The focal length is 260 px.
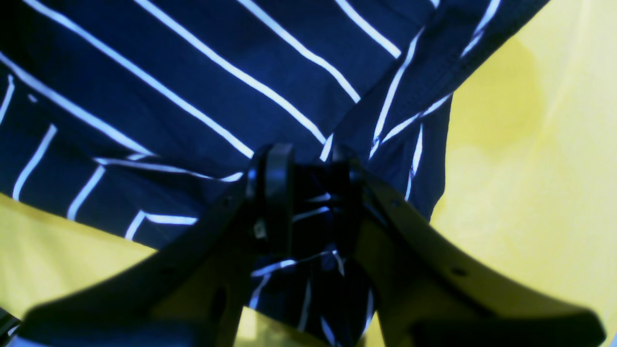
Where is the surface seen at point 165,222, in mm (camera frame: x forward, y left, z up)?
(131, 72, -24)

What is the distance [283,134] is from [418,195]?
83mm

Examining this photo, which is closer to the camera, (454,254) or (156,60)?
(454,254)

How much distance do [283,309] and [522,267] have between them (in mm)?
179

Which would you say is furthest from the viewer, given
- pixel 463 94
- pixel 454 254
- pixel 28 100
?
pixel 463 94

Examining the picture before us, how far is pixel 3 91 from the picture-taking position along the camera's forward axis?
0.120 meters

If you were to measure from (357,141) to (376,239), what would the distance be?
0.067 m

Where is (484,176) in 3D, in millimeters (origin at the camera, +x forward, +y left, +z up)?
(179, -119, -2)

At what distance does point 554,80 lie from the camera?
7.05 inches

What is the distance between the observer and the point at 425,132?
14.5cm

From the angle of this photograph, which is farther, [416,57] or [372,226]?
[416,57]

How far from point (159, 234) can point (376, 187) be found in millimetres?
110

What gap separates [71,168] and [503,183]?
0.841 ft

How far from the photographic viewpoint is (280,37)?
0.136 m

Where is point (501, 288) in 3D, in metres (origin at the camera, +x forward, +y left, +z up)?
(0.052, -0.038, -0.023)

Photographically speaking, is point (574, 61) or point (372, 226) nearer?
point (372, 226)

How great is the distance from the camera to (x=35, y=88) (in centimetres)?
12.2

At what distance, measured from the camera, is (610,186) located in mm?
197

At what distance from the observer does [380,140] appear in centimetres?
13.4

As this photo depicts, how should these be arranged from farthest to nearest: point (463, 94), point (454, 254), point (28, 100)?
point (463, 94) → point (28, 100) → point (454, 254)

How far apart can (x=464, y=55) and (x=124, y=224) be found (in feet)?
0.629

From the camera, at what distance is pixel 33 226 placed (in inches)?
5.59

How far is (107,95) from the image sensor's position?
0.420 ft
